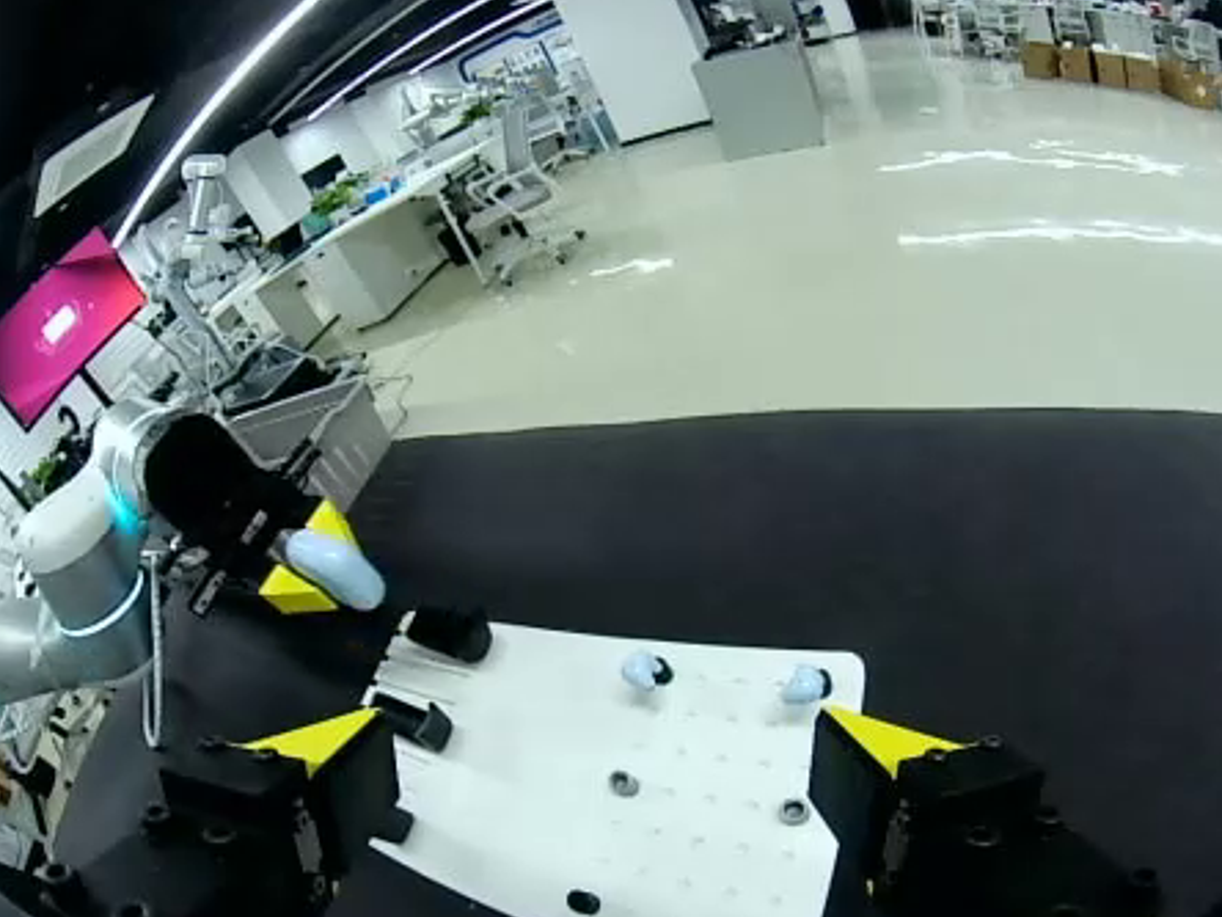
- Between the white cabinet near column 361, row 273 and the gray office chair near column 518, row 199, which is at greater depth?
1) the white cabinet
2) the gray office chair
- 1
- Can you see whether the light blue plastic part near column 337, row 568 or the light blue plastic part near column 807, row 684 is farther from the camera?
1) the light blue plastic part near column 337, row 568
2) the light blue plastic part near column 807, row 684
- 1
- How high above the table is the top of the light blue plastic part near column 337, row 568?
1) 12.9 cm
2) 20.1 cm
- 1
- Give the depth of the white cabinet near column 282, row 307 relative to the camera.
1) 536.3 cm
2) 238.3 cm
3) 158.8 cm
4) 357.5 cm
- 4
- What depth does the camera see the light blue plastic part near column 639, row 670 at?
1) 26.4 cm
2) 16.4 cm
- 1
